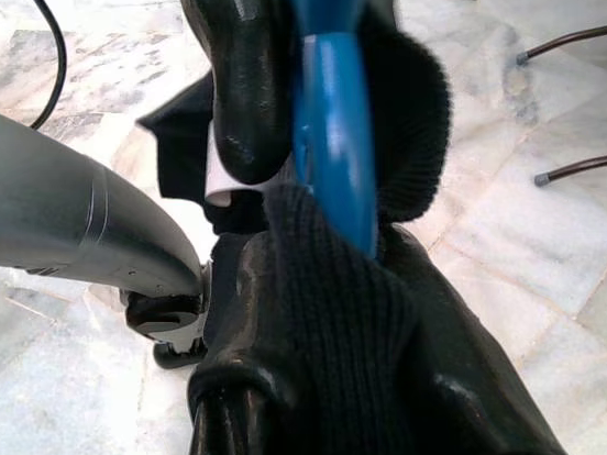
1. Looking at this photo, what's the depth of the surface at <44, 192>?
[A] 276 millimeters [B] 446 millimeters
A
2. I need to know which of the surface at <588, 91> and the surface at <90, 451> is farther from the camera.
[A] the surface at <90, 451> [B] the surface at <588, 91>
B
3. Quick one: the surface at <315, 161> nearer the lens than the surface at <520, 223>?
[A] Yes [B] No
A
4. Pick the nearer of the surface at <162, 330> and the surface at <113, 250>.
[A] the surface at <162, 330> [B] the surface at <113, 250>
B
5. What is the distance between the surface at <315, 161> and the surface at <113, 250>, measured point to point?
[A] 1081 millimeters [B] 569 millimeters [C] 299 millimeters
C
